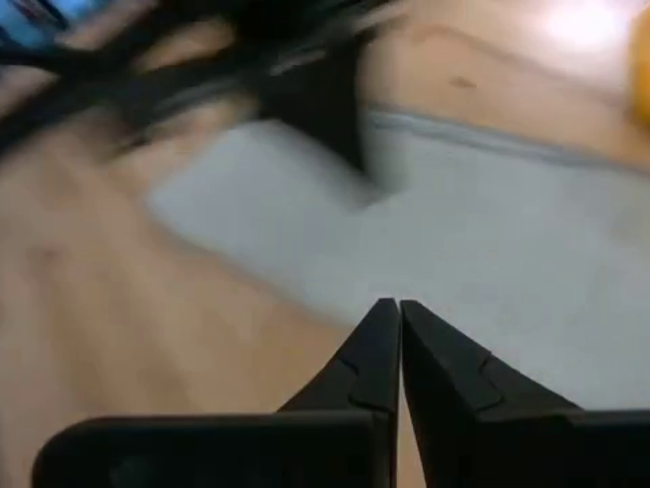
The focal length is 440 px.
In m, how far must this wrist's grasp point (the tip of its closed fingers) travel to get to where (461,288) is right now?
0.171

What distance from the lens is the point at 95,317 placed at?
36.8cm

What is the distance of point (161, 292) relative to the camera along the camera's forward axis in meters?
0.356

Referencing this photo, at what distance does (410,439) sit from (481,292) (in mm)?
94

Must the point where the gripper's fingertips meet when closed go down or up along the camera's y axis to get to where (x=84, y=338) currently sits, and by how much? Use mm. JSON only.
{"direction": "down", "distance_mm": 55}

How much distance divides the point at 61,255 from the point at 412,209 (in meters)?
0.326

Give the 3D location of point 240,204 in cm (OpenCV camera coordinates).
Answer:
(-6.9, -3.3, 37.4)

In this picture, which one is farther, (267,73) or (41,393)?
(41,393)

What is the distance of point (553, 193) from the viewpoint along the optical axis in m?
0.274

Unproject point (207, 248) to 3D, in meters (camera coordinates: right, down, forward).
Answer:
(-0.093, 0.004, 0.362)

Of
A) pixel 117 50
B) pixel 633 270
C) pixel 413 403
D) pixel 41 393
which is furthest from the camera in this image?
pixel 117 50

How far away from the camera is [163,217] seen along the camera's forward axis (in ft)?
1.318

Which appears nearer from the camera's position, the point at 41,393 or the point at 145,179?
the point at 41,393

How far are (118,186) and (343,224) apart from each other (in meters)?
0.253

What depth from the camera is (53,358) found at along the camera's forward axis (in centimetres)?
36.1

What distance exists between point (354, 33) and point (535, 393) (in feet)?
0.584

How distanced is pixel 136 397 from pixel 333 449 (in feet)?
1.053

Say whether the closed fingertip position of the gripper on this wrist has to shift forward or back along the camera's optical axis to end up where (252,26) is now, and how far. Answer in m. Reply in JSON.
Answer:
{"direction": "forward", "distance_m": 0.070}

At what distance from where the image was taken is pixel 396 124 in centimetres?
35.7

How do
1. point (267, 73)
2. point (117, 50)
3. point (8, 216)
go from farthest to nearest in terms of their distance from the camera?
point (117, 50)
point (8, 216)
point (267, 73)

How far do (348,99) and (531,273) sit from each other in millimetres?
151

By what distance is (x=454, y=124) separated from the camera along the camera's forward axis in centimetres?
33.4

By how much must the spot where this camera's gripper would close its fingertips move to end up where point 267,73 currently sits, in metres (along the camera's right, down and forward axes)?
(-0.043, -0.087, 0.072)

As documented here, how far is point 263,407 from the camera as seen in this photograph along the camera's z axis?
0.903 feet

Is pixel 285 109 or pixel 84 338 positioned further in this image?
pixel 84 338

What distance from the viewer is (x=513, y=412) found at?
56 millimetres

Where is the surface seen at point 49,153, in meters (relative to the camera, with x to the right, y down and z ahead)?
(-0.314, -0.103, 0.531)
